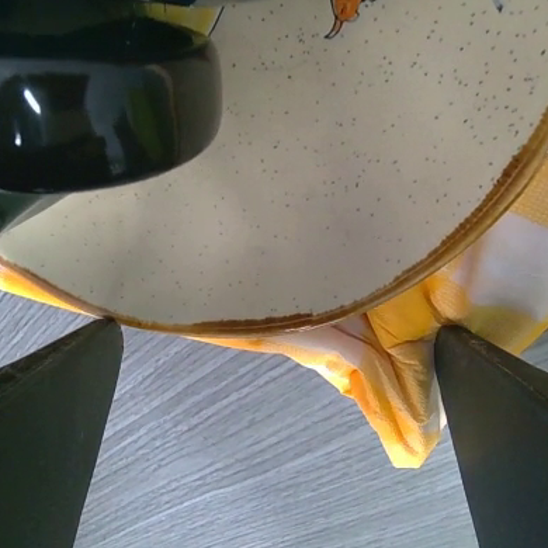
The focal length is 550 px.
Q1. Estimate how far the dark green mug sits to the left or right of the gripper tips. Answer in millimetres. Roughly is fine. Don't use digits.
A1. Thirty-one millimetres left

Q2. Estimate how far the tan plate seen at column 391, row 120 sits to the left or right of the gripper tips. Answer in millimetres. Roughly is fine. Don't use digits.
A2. Twenty-three millimetres right

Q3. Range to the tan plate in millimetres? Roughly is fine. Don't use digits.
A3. One hundred four millimetres

